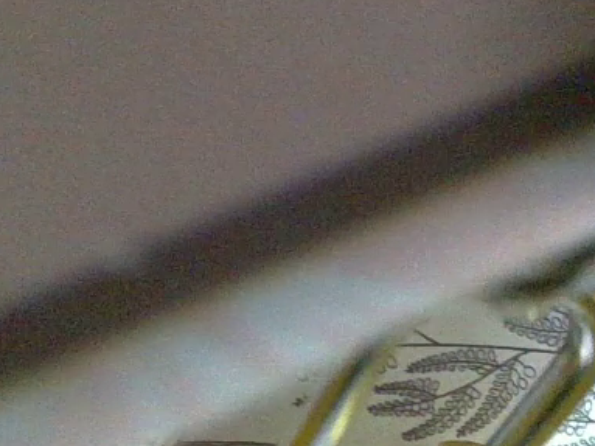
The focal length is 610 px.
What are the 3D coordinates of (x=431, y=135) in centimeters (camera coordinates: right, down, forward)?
(2.2, -1.4, 10.0)

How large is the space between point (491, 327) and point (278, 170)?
0.04m

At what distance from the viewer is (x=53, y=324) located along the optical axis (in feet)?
0.29

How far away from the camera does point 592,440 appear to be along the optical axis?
0.338ft

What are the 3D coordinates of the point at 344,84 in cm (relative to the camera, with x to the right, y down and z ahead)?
(0.8, -2.2, 9.9)

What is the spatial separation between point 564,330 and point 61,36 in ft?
0.31

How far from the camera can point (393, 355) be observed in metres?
0.10

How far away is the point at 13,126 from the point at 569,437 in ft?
0.34

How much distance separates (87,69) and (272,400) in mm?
59

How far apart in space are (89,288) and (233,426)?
0.03m

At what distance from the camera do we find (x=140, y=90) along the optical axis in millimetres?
95

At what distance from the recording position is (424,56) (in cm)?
10.2

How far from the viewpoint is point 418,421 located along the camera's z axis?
0.324ft

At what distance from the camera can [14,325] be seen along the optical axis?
0.09 meters

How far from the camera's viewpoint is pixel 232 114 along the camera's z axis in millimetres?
97

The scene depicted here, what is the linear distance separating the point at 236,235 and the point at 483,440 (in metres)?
0.05

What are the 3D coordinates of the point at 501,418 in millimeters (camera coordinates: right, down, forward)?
(35, 33, 102)

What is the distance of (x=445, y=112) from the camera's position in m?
0.10
